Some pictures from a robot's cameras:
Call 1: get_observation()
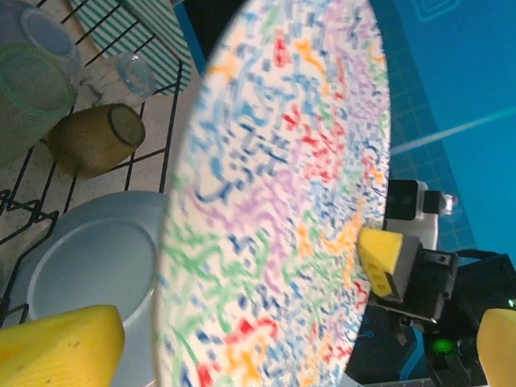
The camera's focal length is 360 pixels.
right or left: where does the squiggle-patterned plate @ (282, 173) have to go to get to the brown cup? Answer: left
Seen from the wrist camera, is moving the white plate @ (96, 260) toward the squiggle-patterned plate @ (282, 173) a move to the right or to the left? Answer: right
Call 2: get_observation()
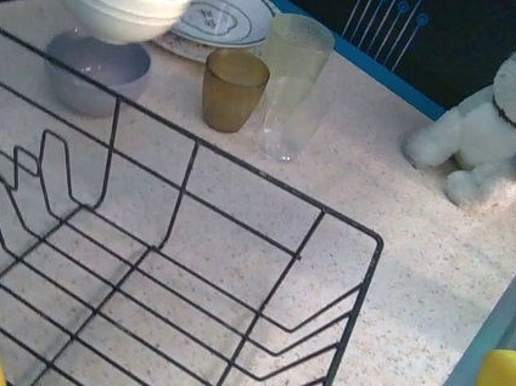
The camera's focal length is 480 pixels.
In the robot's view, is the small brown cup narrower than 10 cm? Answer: yes
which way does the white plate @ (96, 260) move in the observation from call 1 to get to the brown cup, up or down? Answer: up
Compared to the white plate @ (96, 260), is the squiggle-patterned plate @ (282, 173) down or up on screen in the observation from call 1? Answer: up
